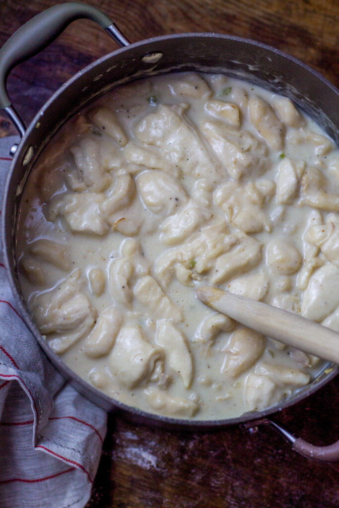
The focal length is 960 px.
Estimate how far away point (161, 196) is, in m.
0.642
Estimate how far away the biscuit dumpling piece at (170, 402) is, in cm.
62.0
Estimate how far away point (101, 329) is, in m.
0.625
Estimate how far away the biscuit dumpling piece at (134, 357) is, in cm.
61.9
